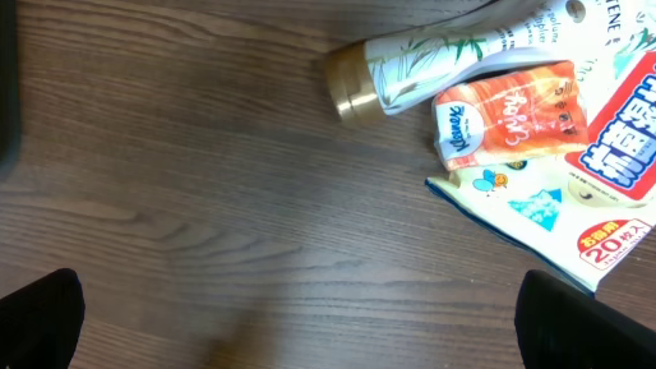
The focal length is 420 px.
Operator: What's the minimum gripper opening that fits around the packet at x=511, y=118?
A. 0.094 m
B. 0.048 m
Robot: B
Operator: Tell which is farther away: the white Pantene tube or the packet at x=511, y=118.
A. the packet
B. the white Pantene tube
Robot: A
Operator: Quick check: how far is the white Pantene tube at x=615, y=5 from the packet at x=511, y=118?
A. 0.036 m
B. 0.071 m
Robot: B
